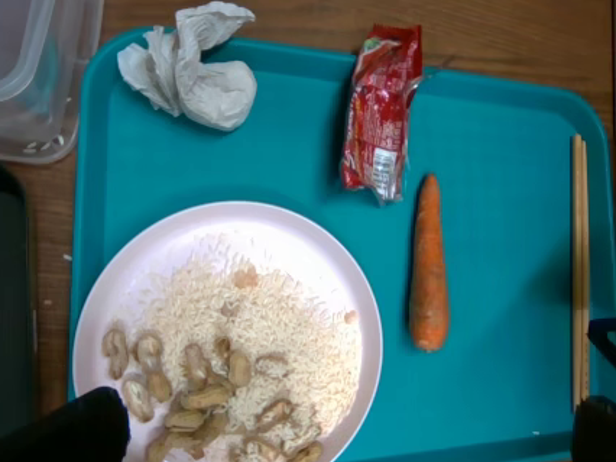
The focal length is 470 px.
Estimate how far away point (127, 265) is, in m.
0.28
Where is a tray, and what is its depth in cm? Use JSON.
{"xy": [470, 414], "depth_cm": 36.1}
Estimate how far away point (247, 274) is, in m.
0.31
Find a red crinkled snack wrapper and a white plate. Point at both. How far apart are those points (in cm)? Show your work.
Red crinkled snack wrapper: at (389, 64), depth ≈ 33.6 cm
White plate: at (268, 233), depth ≈ 31.0 cm
Offset in the image plane ≈ 14.7 cm
Depth offset = 33.6 - 31.0 = 2.6 cm
Total distance = √(offset in the image plane² + depth offset²) = √(14.7² + 2.6²) = 14.9 cm
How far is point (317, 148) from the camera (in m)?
0.34
